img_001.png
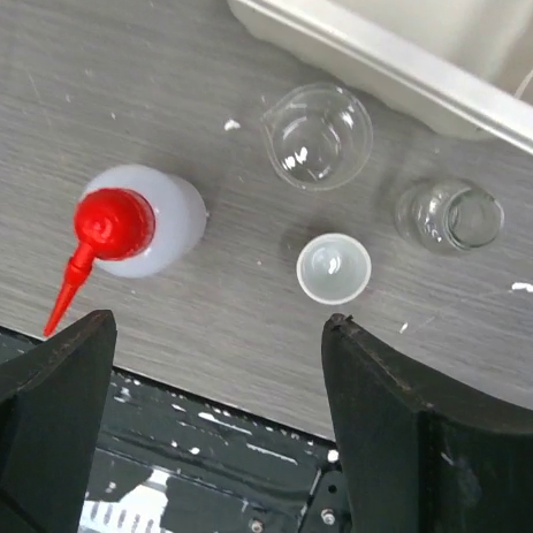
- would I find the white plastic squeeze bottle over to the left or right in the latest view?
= left
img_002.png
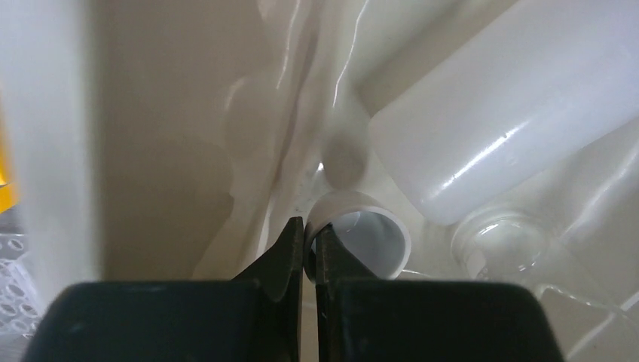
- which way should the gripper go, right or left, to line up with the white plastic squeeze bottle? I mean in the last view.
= right
